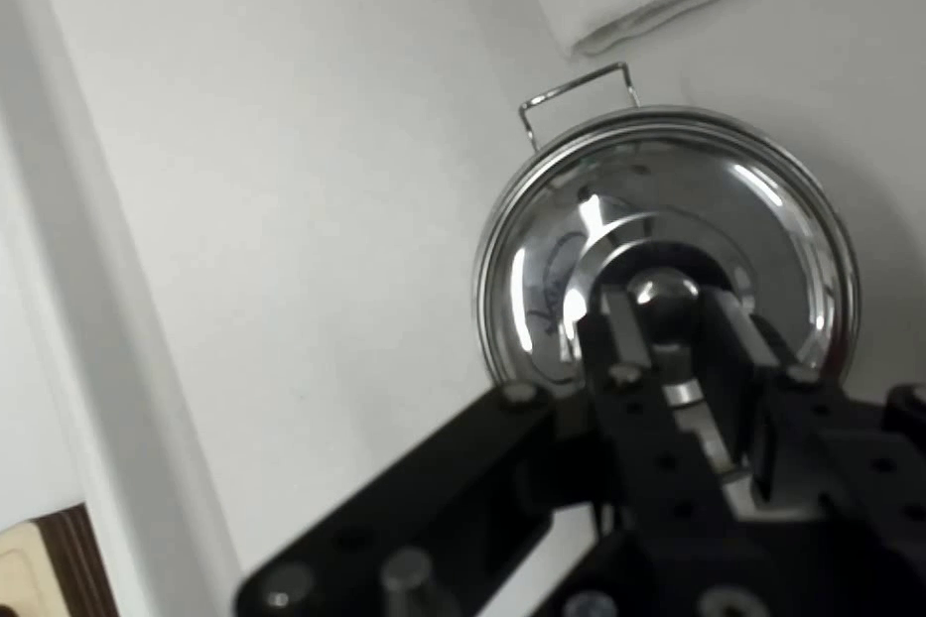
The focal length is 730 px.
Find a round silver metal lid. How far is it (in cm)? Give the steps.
Pixel: (662, 179)
Edge pixels: (478, 255), (846, 235)
Size in the image = √((846 - 478)² + (255 - 235)²) = 369 px
Physical size ≈ 9.9 cm
Depth = focal length × physical size / size in the image = 730 × 9.9 / 369 = 19.6 cm
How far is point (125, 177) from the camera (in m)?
0.262
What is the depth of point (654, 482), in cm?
9.3
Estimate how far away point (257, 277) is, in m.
0.252
